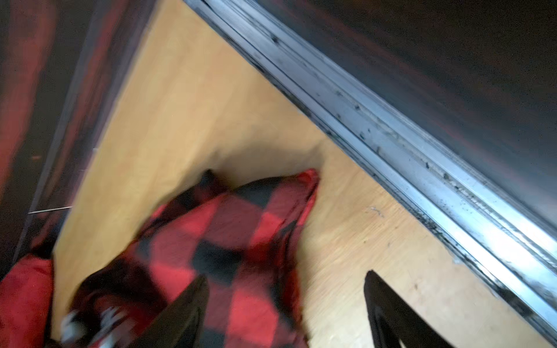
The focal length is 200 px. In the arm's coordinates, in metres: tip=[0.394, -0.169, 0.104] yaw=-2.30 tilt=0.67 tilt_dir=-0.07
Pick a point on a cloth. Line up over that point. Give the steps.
Cloth: pixel (225, 235)
Going straight down, the gripper lands at: (322, 235)
Offset right in the image ≈ -0.068 m
Offset up in the image ≈ 0.004 m
Image right, in the arm's axes = (cos(yaw), sin(yaw)) = (cos(-2.30), sin(-2.30)) = (-0.666, -0.746)
Image up, in the arm's axes = (-sin(yaw), cos(yaw)) = (0.746, -0.666)
Move = offset right × image right + offset up × image up = -0.068 × (-0.666, -0.746) + 0.004 × (0.746, -0.666) = (0.048, 0.048) m
New position = tip + move = (0.394, -0.169) + (0.048, 0.048) = (0.442, -0.121) m
Length of the move = √(0.048² + 0.048²) = 0.068 m
Lined up to begin with (within 0.02 m)? 0.068 ≥ 0.02, so no
